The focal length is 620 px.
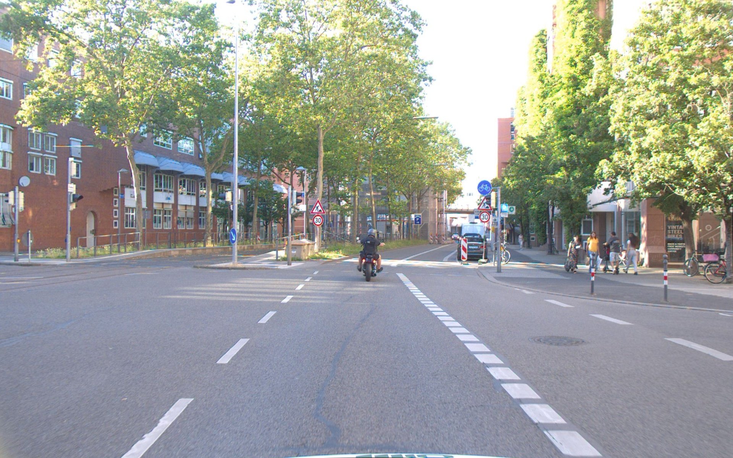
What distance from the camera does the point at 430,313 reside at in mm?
11245

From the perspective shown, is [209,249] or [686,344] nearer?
[686,344]

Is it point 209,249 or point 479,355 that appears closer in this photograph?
point 479,355

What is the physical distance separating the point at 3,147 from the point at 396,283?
132 ft

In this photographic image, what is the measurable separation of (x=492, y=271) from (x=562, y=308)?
1255 cm

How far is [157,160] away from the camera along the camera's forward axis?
6722cm

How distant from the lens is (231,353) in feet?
24.1

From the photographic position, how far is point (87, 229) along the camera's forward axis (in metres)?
55.5

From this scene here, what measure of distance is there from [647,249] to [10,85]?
45.1m

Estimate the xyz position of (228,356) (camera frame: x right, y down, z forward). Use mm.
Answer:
(-1679, 1459, 7188)

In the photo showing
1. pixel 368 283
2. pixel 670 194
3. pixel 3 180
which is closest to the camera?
pixel 368 283

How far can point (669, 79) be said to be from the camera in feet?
73.6

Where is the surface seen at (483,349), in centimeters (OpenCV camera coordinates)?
(140, 148, 773)

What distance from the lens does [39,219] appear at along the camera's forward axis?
49480mm

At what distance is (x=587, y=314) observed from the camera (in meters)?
11.5

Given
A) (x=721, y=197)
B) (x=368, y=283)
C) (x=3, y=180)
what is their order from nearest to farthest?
(x=368, y=283), (x=721, y=197), (x=3, y=180)

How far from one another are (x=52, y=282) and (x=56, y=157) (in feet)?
127

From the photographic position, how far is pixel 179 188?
72567 millimetres

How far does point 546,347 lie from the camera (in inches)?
312

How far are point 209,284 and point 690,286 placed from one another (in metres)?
14.0

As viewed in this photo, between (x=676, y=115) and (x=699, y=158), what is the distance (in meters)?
9.83

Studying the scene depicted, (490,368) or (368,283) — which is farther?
(368,283)

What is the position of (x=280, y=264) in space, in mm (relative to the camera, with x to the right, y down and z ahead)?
(-3986, 1620, 26691)
